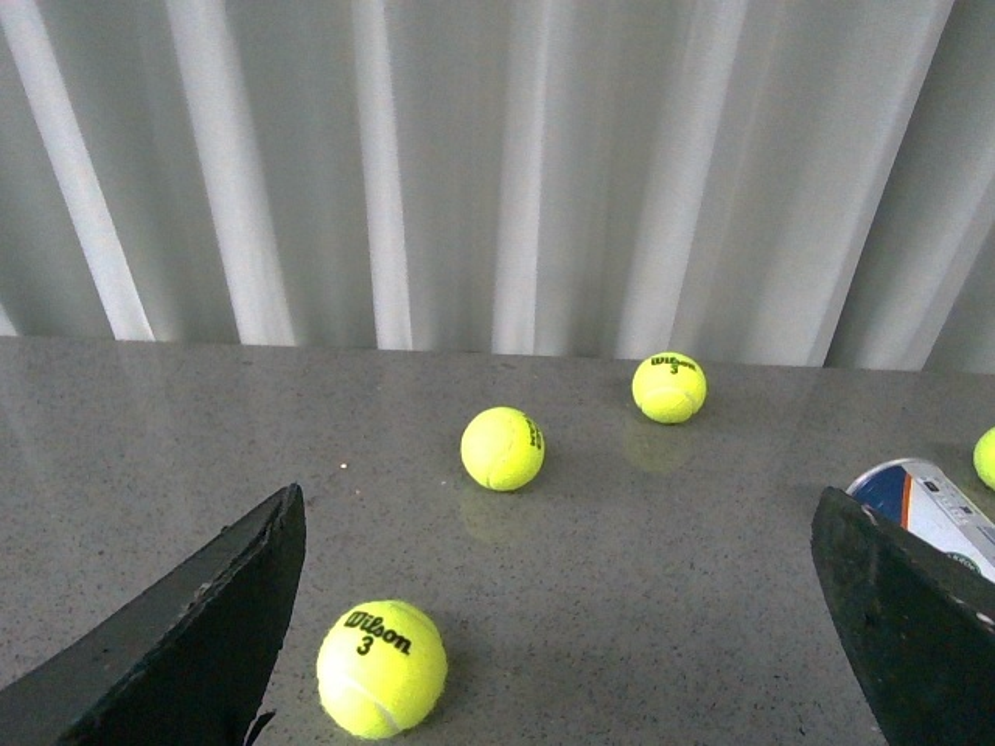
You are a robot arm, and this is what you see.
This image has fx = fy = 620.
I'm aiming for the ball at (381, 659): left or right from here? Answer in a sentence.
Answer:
Pretty sure it's left.
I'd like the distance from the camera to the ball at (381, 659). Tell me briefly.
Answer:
Approximately 30.4 centimeters.
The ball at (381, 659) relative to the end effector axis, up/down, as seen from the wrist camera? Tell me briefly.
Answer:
20.1 centimeters down in the wrist view.
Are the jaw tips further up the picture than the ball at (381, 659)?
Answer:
Yes.
